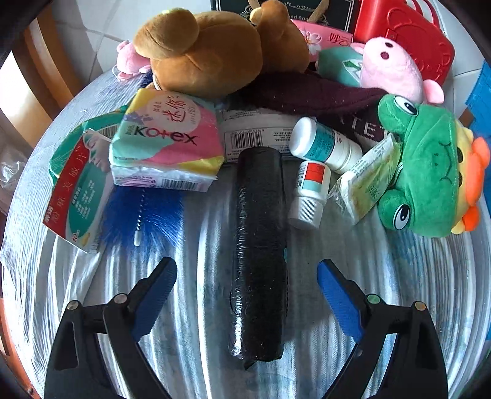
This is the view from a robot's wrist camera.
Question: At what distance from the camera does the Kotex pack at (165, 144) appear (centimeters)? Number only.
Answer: 10.4

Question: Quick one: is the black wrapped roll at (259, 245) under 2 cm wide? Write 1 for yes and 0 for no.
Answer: 0

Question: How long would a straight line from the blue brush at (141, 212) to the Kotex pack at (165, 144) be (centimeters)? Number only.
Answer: 6.0

